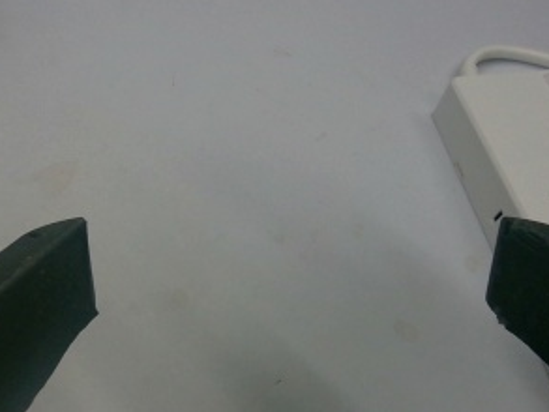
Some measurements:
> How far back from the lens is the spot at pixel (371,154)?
Roughly 20.1 centimetres.
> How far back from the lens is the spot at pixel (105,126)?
Roughly 20.6 centimetres.
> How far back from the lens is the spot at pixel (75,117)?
Roughly 20.9 centimetres.
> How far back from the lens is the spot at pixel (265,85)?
Roughly 22.7 centimetres.
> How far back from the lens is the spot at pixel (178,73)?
Roughly 23.0 centimetres.
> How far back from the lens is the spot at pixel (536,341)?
Roughly 8.2 centimetres.
